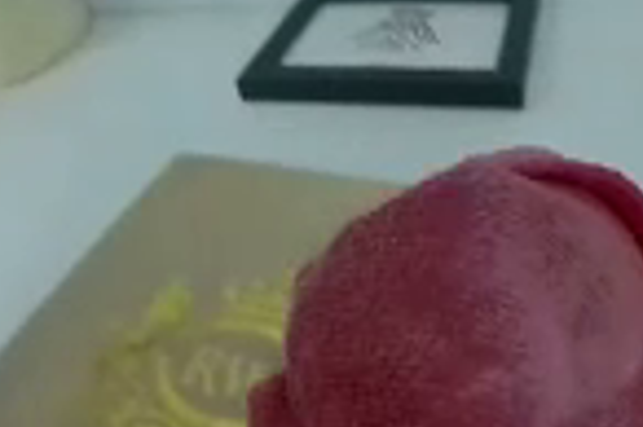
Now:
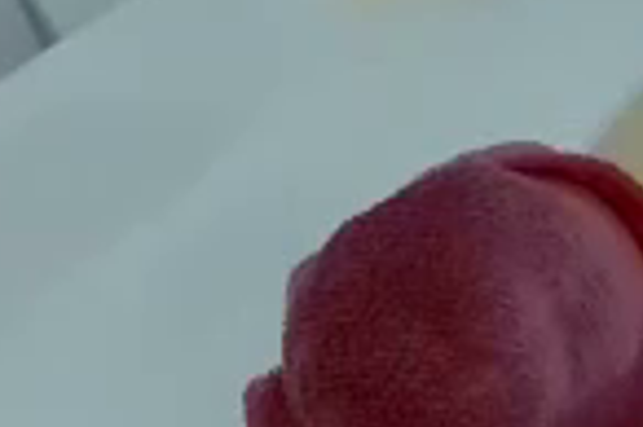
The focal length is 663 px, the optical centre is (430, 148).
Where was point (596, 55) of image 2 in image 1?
[149, 156]
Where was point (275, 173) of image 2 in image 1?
out of view
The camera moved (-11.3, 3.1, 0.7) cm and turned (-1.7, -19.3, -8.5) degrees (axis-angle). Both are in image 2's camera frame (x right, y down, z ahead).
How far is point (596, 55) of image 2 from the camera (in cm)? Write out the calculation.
Same point in image 1: (149, 156)
Lens distortion: too large to triangulate
Estimated depth ≈ 34.1 cm
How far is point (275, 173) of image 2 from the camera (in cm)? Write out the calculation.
Same point in image 1: out of view, so can't triangulate
Estimated depth ≈ 31.7 cm
